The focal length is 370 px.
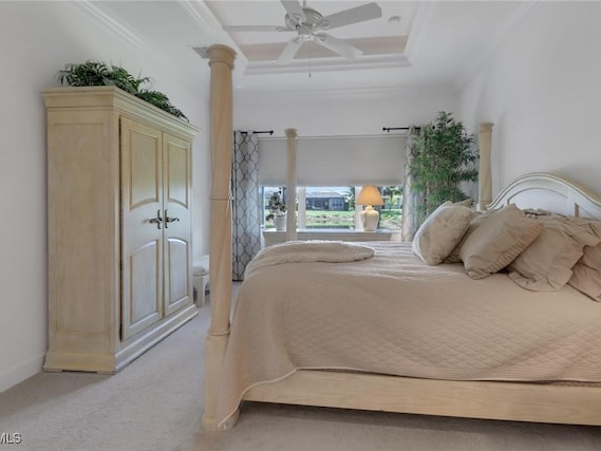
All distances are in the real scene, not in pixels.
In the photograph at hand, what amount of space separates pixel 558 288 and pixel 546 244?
0.70ft

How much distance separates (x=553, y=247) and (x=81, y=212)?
271cm

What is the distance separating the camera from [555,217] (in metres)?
2.06

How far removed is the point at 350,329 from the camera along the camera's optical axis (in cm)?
173

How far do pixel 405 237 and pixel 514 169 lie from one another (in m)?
1.87

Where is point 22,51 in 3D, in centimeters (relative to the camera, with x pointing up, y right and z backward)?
(110, -175, -228)

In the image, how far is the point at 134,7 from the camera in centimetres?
288

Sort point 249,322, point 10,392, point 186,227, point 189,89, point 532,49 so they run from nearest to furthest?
point 249,322
point 10,392
point 532,49
point 186,227
point 189,89

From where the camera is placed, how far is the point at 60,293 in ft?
7.96

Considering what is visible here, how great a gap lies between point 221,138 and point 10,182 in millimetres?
1475

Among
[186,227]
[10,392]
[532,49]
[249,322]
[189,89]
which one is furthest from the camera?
[189,89]

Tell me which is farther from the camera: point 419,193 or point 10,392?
point 419,193

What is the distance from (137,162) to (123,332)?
3.94 ft

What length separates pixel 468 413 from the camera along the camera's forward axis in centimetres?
172

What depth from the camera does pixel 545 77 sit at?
8.86ft

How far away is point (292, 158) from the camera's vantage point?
3.72m

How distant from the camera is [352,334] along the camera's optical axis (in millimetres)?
1729

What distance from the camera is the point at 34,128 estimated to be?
7.72ft

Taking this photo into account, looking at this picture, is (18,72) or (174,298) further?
(174,298)

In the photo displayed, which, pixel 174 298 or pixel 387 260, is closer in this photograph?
pixel 387 260

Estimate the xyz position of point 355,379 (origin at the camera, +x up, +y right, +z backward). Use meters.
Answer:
(-0.72, 0.26, -1.76)

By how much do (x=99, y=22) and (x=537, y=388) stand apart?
378 cm

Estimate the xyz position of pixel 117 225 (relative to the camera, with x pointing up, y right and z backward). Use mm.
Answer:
(0, -1220, -2434)
